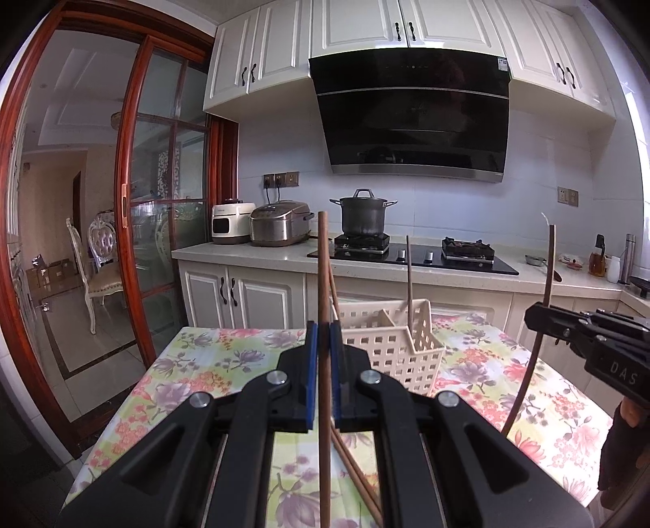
How far is pixel (398, 318) from me, looking through this camera? In inches, please.

14

Please determine whether pixel (356, 332) is closer to the camera than pixel (507, 349). Yes or no?

yes

Pixel (258, 130) — depth? In inches, please.

58

Given pixel (319, 77) and pixel (291, 444), return the one closer to the camera.

pixel (291, 444)

What's the depth to pixel (144, 296)? In inches, please.

45

